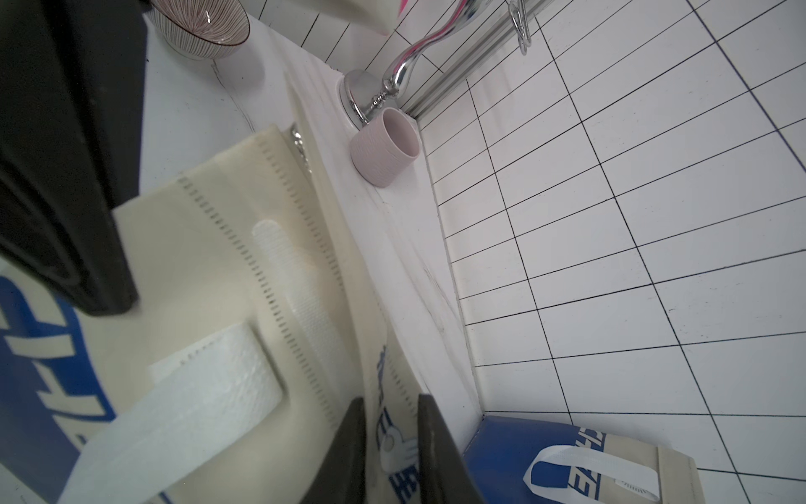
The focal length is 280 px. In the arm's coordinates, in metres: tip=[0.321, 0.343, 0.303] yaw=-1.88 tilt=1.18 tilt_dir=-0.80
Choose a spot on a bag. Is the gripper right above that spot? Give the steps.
Bag: at (533, 460)
Spot straight below the gripper: (393, 412)
Offset right in the picture ~ 0.393 m
Offset up in the picture ~ -0.054 m
Picture right, in the arm's axes = (cos(yaw), sin(yaw)) = (cos(-1.88), sin(-1.88)) = (-0.304, -0.953)
Picture up, in the arm's axes = (-sin(yaw), cos(yaw)) = (0.953, -0.304)
Move = offset right * picture right + offset up * picture up = 0.393 * (-0.304, -0.953) + (-0.054) * (0.953, -0.304) = (-0.171, -0.358) m
Goal = tip + move = (0.321, 0.343) + (-0.171, -0.358) = (0.150, -0.015) m
Distance to move = sqrt((-0.171)**2 + (-0.358)**2) = 0.397 m
Lined up (within 0.02 m)? 0.397 >= 0.02, so no
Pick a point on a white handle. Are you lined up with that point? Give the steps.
White handle: at (636, 476)
Spot straight below the gripper: (393, 412)
Offset right in the picture ~ 0.401 m
Offset up in the picture ~ -0.059 m
Picture right, in the arm's axes = (cos(yaw), sin(yaw)) = (cos(-1.88), sin(-1.88)) = (-0.304, -0.953)
Picture up, in the arm's axes = (-sin(yaw), cos(yaw)) = (0.953, -0.304)
Move = offset right * picture right + offset up * picture up = 0.401 * (-0.304, -0.953) + (-0.059) * (0.953, -0.304) = (-0.178, -0.364) m
Goal = tip + move = (0.321, 0.343) + (-0.178, -0.364) = (0.143, -0.021) m
Distance to move = sqrt((-0.178)**2 + (-0.364)**2) = 0.405 m
Lined up (within 0.02 m)? 0.405 >= 0.02, so no
